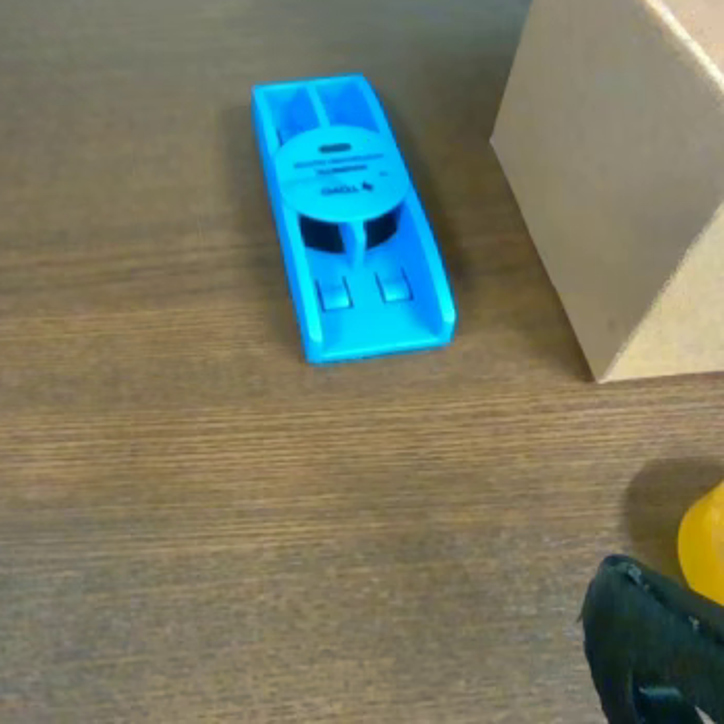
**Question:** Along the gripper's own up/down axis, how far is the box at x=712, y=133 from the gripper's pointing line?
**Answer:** Up by 48 mm.

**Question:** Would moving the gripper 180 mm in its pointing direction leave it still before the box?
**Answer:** Nope.

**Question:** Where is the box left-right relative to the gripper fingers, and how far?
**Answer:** Right by 112 mm.

